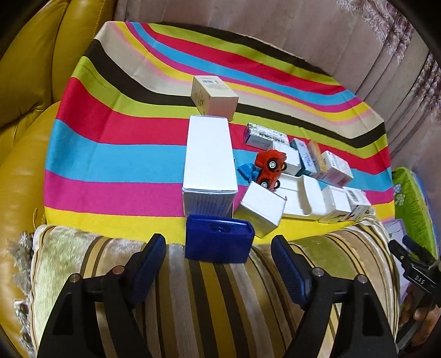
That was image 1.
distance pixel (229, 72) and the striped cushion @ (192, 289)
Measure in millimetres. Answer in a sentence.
distance from pixel (229, 72) to the striped cushion @ (192, 289) is roughly 547 millimetres

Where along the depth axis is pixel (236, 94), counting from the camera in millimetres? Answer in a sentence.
Pixel (236, 94) lies at roughly 244 millimetres from the camera.

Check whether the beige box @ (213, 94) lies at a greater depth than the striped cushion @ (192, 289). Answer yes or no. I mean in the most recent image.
Yes.

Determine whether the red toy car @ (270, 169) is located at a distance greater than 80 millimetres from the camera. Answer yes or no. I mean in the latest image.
Yes.

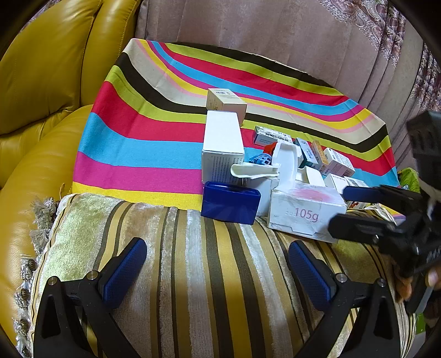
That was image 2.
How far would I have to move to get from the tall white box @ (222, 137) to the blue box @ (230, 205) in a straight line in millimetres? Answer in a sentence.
A string stretched from the tall white box @ (222, 137) to the blue box @ (230, 205) would measure 61 millimetres.

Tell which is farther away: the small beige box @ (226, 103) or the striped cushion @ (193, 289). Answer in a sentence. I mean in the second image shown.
Of the pair the small beige box @ (226, 103) and the striped cushion @ (193, 289), the one farther out is the small beige box.

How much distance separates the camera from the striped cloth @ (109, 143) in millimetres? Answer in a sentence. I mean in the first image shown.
Seen from the camera, the striped cloth @ (109, 143) lies at a depth of 196 millimetres.

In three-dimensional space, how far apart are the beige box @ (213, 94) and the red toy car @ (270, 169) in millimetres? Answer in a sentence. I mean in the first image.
Going straight from the beige box @ (213, 94) to the red toy car @ (270, 169) covers 144 millimetres.

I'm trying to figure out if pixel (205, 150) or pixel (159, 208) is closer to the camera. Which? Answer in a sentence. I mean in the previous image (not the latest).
Out of pixel (205, 150) and pixel (159, 208), closest to the camera is pixel (205, 150).

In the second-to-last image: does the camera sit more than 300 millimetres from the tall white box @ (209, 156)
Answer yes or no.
No.

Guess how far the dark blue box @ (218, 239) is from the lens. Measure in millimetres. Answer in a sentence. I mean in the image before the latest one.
The dark blue box @ (218, 239) sits 113 millimetres from the camera.

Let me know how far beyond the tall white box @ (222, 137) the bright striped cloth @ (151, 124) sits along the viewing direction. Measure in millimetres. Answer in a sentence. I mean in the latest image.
The front-to-back separation from the tall white box @ (222, 137) back to the bright striped cloth @ (151, 124) is 130 millimetres.

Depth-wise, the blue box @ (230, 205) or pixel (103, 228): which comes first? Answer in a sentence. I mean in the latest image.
Of the blue box @ (230, 205) and pixel (103, 228), the lower depth value goes to pixel (103, 228).

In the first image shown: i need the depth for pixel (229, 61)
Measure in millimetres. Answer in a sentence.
Seen from the camera, pixel (229, 61) lies at a depth of 439 millimetres.

